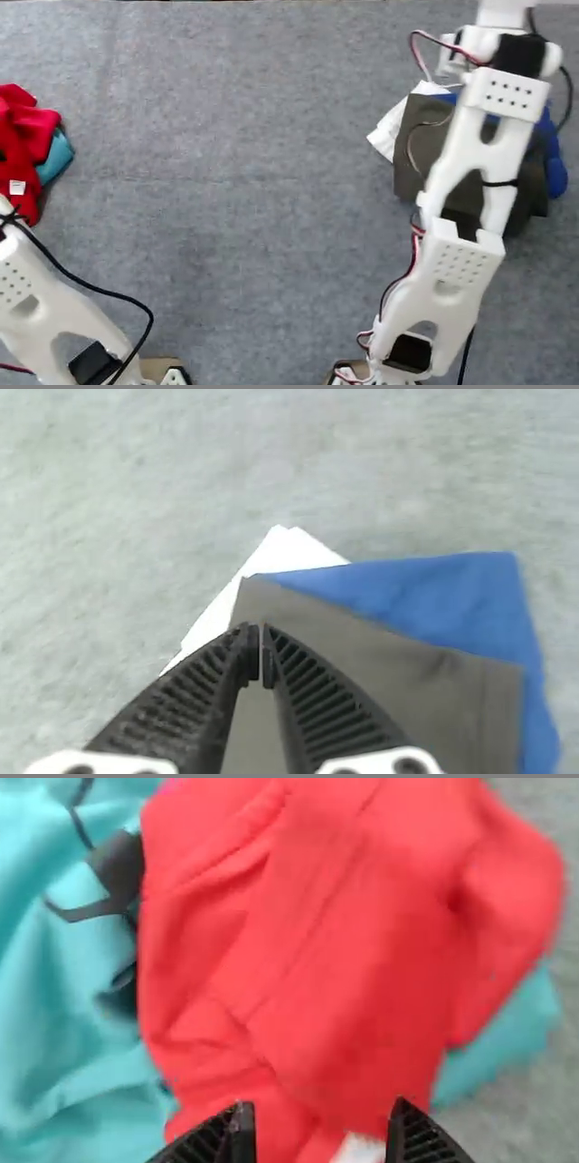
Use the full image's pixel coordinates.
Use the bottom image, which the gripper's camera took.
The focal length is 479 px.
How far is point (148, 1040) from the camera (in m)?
0.154
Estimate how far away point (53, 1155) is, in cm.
18.1
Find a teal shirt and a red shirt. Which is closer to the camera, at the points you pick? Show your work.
Teal shirt: at (30, 989), depth ≈ 14.4 cm
Red shirt: at (323, 935), depth ≈ 12.4 cm
Comparison: 12.4 < 14.4
Closer to the camera: red shirt
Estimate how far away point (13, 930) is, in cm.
14.6
